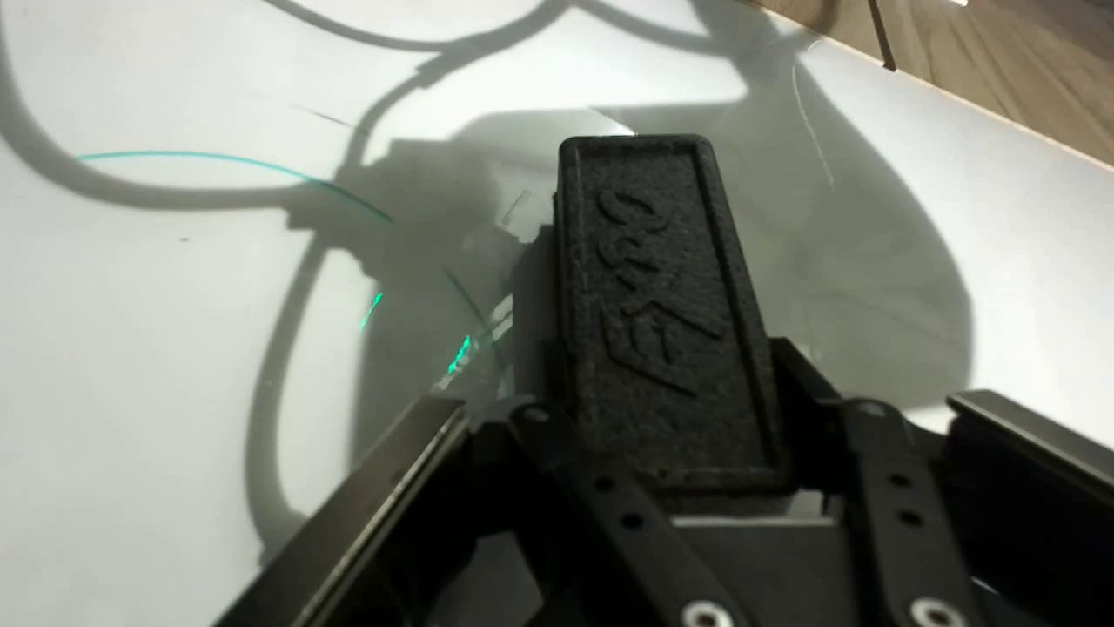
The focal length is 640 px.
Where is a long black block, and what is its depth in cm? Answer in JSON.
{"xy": [656, 261], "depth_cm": 17.0}
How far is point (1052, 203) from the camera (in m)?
0.42
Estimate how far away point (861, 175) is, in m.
0.35
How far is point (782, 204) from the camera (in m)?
0.30
